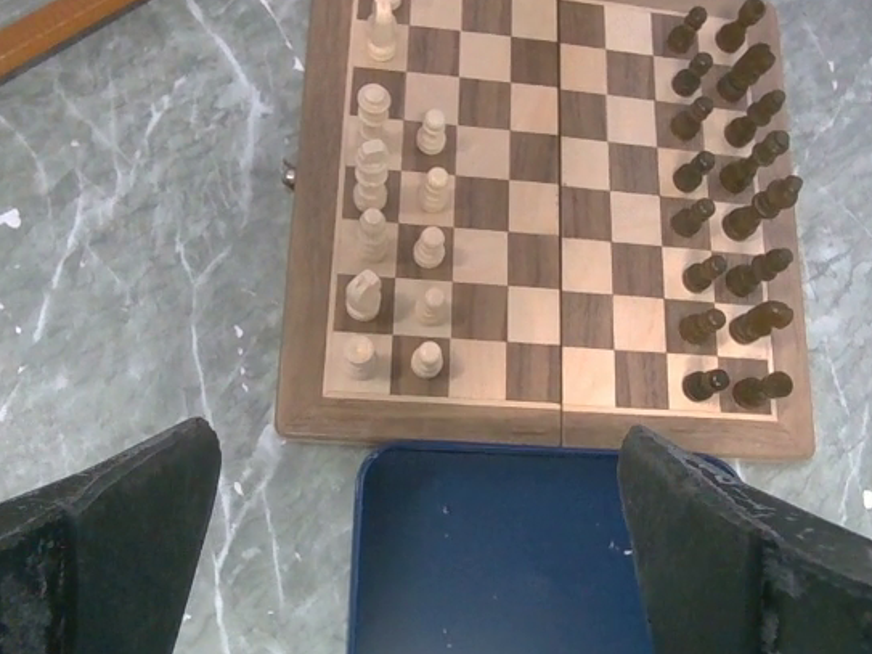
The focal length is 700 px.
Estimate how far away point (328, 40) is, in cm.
38.9
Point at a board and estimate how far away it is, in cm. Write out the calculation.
Position in the image: (533, 55)
Endpoints: (295, 198), (796, 219)
Size in pixels = √((796 - 295)² + (219 - 198)²) = 501 px
Physical size ≈ 28.8 cm
Depth = focal length × physical size / size in pixels = 700 × 28.8 / 501 = 40.2 cm
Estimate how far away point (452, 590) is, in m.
0.352
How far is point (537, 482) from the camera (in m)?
0.370
